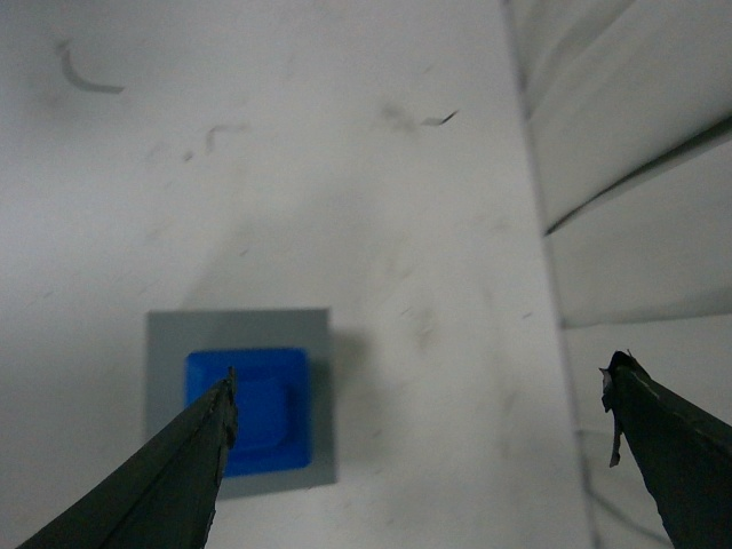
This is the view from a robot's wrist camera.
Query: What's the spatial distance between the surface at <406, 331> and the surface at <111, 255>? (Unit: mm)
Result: Roughly 207 millimeters
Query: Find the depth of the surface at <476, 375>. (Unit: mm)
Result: Roughly 354 millimeters
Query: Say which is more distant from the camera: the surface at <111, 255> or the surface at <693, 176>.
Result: The surface at <111, 255>
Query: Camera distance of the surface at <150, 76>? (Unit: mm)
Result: Roughly 322 millimeters
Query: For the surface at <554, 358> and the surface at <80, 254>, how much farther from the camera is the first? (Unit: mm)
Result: Roughly 97 millimeters
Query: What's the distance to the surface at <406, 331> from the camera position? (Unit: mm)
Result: Roughly 342 millimeters
